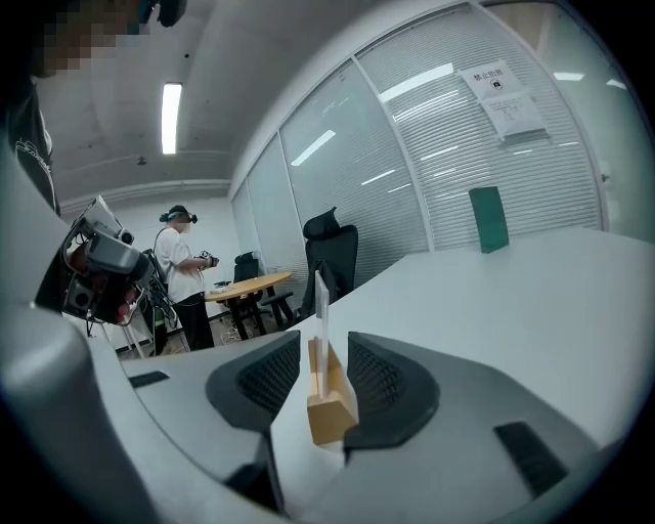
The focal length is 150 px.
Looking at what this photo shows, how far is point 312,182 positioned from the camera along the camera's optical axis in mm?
1339

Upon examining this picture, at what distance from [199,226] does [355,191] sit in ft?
11.120

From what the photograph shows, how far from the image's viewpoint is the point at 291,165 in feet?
4.872

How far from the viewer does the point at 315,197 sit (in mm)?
1350

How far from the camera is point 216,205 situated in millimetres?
2994

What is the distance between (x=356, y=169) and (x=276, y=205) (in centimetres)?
115.0

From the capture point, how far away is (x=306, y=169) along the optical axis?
53.03 inches

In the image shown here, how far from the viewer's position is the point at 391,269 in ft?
2.181

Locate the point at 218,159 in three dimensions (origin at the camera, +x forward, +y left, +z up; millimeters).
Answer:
(2719, 2412, 2258)

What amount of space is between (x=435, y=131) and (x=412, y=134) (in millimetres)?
134

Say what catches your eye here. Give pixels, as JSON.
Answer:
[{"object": "green block", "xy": [487, 219]}, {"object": "person", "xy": [185, 268]}, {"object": "holder", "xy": [330, 399]}]

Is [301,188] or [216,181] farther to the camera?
[216,181]

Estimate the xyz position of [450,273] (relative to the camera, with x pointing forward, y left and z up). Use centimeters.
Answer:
(40.6, -39.6, -4.7)

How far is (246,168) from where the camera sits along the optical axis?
219.9 centimetres

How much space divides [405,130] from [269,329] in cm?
263.4

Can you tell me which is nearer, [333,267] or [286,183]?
[333,267]

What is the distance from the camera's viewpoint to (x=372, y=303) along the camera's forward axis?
1.260ft

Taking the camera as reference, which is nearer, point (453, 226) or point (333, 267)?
point (453, 226)
